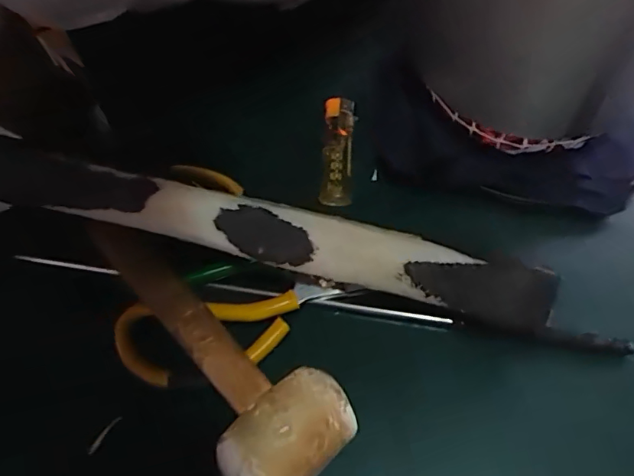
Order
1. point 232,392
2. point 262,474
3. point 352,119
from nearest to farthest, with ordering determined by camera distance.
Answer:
point 262,474, point 232,392, point 352,119

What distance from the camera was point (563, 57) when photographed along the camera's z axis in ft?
1.05

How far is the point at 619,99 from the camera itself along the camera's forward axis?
31.5 cm

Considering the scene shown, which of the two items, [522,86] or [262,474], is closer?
[262,474]

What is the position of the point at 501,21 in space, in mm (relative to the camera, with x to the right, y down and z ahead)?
(115, -135, 331)

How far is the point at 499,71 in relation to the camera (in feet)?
1.09

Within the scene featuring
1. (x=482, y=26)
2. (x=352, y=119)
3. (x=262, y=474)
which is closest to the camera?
(x=262, y=474)

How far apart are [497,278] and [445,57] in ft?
0.51

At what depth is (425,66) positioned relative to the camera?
1.163 feet

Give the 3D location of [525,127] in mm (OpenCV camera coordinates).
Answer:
(129, -68, 329)

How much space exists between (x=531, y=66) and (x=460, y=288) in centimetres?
15.0

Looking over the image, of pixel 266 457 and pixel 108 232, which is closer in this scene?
pixel 266 457

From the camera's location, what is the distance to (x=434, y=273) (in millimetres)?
280

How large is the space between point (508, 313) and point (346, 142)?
160 mm

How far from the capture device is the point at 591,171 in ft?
1.14

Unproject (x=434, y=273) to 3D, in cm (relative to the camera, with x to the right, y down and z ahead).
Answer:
(6.1, 1.9, 28.0)

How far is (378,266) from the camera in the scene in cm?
28.1

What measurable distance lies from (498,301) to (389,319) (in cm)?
6.4

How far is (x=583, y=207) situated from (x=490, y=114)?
0.278 ft

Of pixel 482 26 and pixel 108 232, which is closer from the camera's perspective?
pixel 108 232

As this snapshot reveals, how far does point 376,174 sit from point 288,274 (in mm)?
99

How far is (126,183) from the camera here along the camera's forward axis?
316 mm

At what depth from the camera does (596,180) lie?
0.35m
